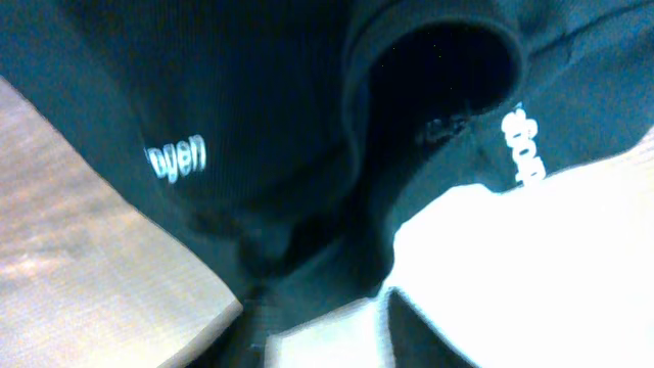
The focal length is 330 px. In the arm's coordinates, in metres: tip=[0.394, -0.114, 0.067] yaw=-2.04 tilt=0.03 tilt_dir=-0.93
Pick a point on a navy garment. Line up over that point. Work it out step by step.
Navy garment: pixel (280, 121)
Going straight down, the gripper lands at: (326, 226)
Error right in the image ≈ -0.017 m
Error up in the image ≈ 0.041 m
Image right, in the arm's axes = (cos(yaw), sin(yaw)) = (cos(-2.04), sin(-2.04)) = (-0.452, -0.892)
Image up, in the arm's axes = (-sin(yaw), cos(yaw)) = (0.892, -0.452)
Move = error right × image right + error up × image up = -0.017 × (-0.452, -0.892) + 0.041 × (0.892, -0.452) = (0.044, -0.003) m
Goal = tip + move = (0.394, -0.114) + (0.044, -0.003) = (0.438, -0.117) m
Length of the move = √(0.044² + (-0.003)²) = 0.044 m
Lined up to begin with (within 0.02 m)? 0.044 ≥ 0.02, so no
